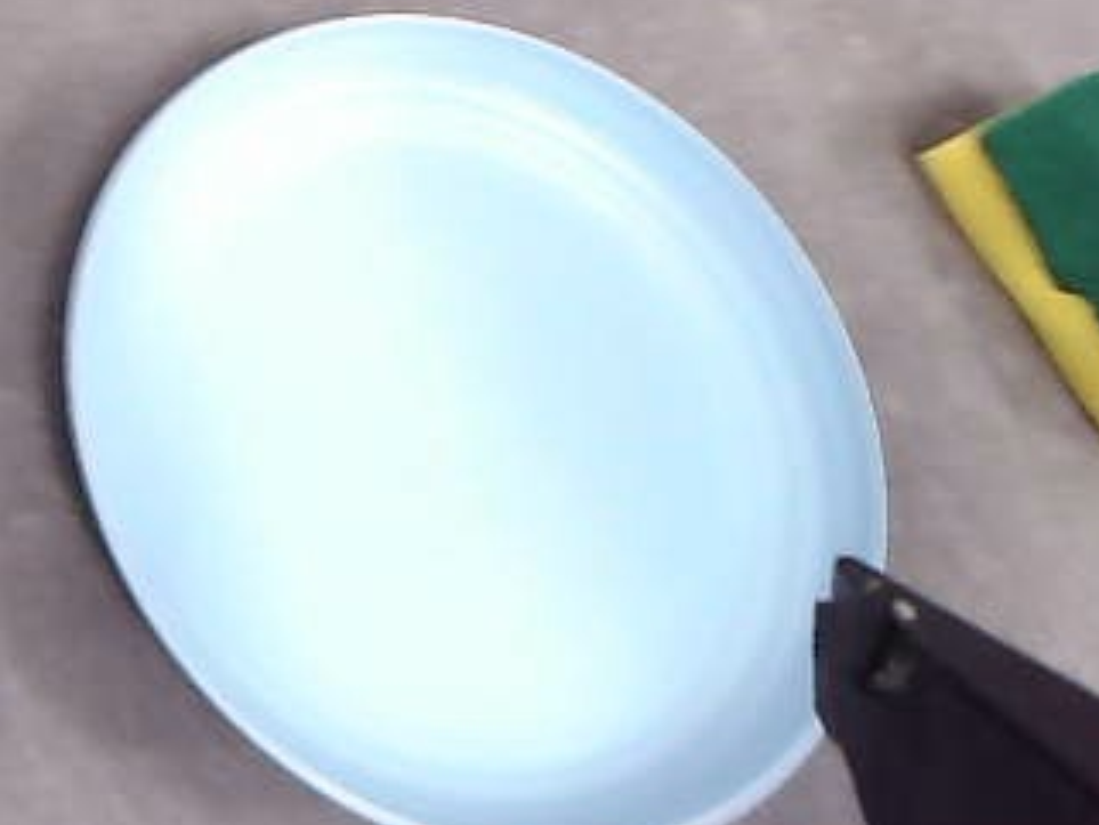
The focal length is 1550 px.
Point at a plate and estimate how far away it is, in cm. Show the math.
Location: (477, 422)
Edge pixels: (158, 117), (799, 758)
Size in the image = √((799 − 158)² + (758 − 117)²) = 907 px
True size ≈ 19.7 cm
Distance from the camera = focal length × true size / size in the image = 1550 × 19.7 / 907 = 33.7 cm
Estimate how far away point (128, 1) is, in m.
0.385
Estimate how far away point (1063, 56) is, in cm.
52.2
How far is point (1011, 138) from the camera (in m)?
0.451
